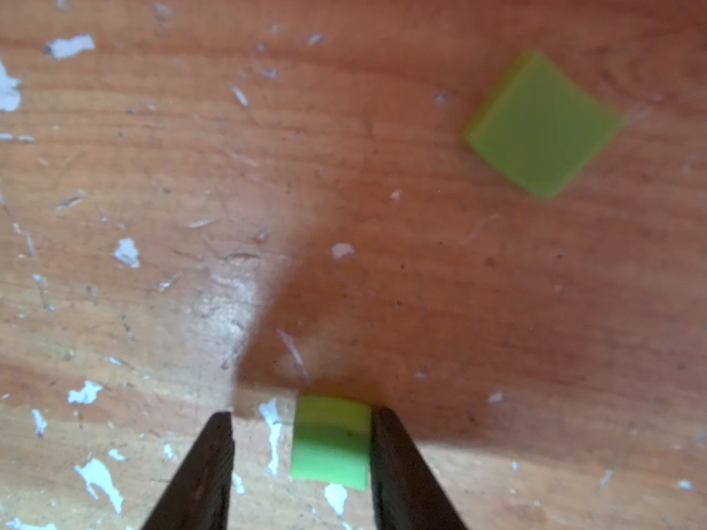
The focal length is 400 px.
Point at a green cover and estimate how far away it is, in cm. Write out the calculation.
Position in the image: (540, 128)
Edge pixels: (494, 91), (585, 163)
Size in pixels = √((585 - 494)² + (163 - 91)²) = 116 px
Real size ≈ 1.9 cm
Depth = focal length · real size / size in pixels = 400 · 1.9 / 116 = 6.6 cm
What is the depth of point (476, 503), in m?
0.099
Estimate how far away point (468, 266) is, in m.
0.082
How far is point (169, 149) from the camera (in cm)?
8.6
